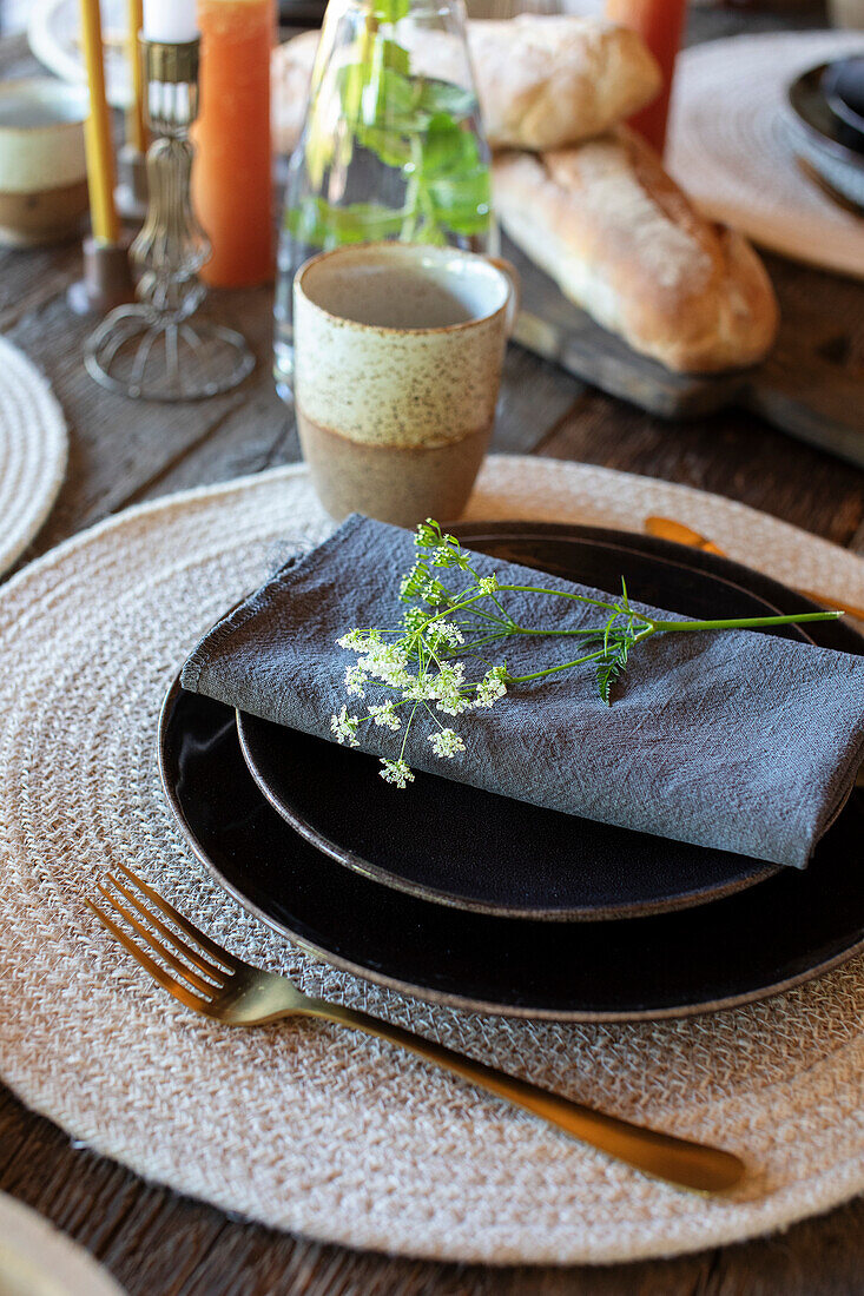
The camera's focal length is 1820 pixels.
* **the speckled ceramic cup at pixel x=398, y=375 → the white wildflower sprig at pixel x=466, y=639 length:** 0.122 metres
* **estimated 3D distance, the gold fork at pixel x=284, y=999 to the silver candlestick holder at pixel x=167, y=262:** 0.417 metres
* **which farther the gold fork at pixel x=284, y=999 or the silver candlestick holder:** The silver candlestick holder
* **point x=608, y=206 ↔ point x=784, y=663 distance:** 0.357 metres
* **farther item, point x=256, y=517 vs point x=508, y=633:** Point x=256, y=517
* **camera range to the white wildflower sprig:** 0.550 metres
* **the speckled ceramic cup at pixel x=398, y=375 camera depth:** 0.628 metres
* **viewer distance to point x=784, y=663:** 0.539 metres
